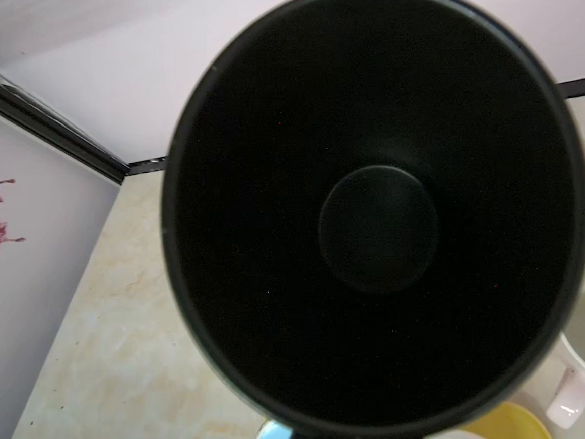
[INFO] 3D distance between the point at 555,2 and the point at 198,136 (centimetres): 42.3
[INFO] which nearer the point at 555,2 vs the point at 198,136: point at 198,136
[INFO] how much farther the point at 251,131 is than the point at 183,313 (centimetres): 2.2
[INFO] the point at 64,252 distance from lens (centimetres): 70.9
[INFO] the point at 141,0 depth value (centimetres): 44.4
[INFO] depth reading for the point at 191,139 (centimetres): 8.2
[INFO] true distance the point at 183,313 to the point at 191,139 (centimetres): 3.6
